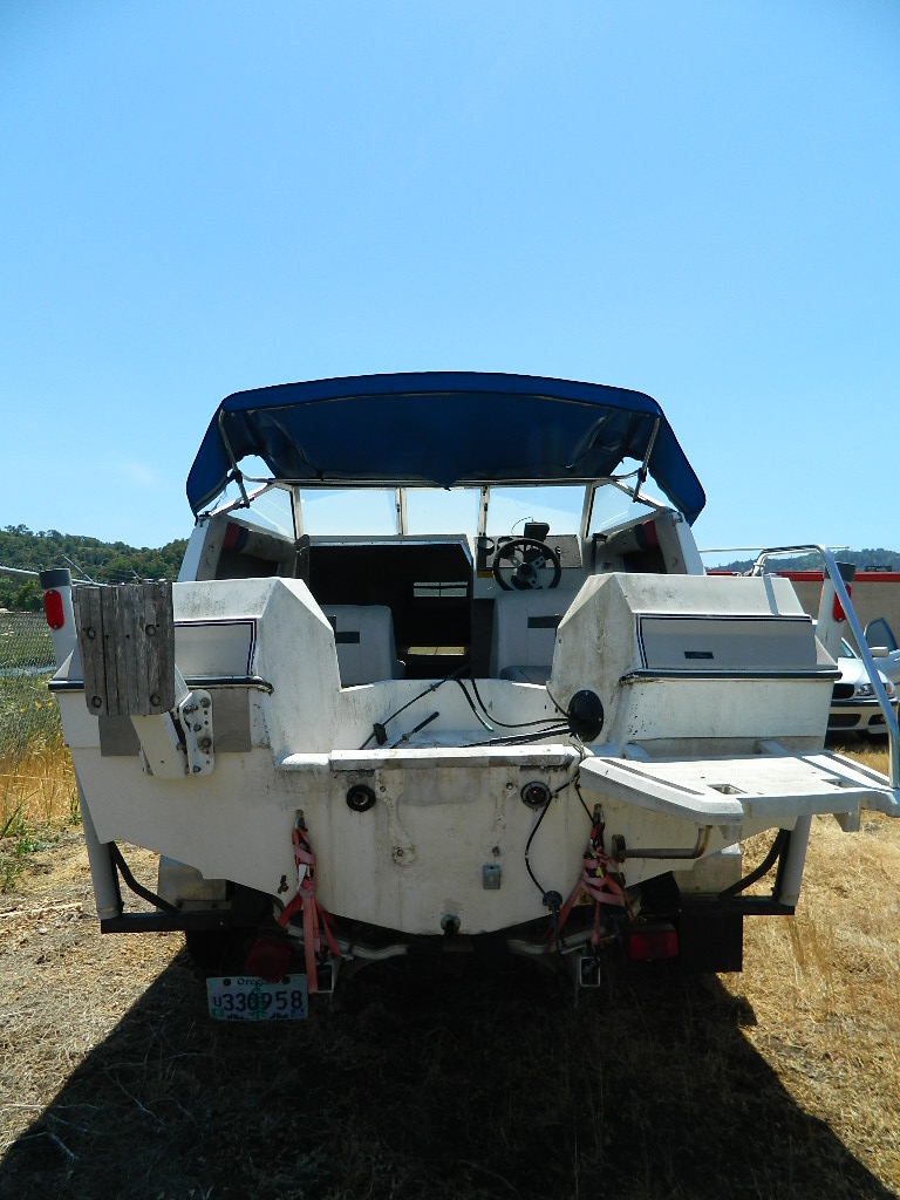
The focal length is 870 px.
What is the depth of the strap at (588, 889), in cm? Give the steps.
Endpoints: (600, 814), (552, 944)
Actual span ≈ 38.6 cm
Apparent span = √((600 − 552)² + (944 − 814)²) = 139 px
Distance from the camera = focal length × actual span ÷ apparent span = 870 × 38.6 ÷ 139 = 241.6 cm
